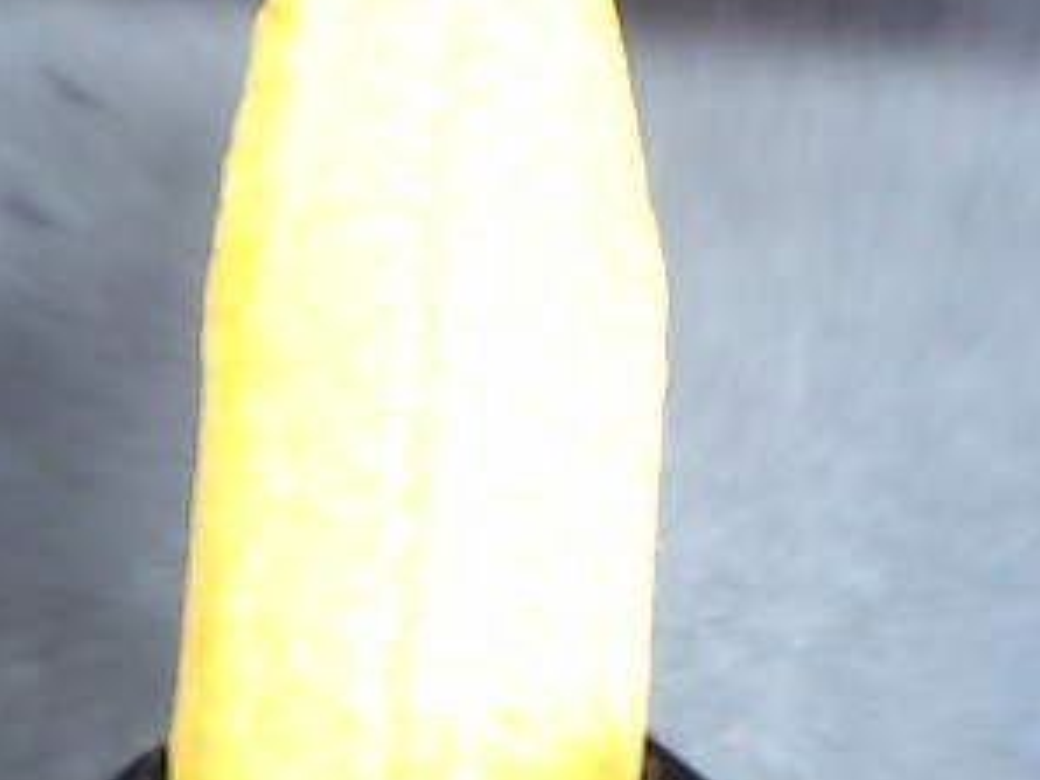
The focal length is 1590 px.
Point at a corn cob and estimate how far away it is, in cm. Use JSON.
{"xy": [428, 582], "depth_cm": 10.6}
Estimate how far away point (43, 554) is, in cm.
26.7
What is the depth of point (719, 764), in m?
0.256
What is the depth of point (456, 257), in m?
0.112
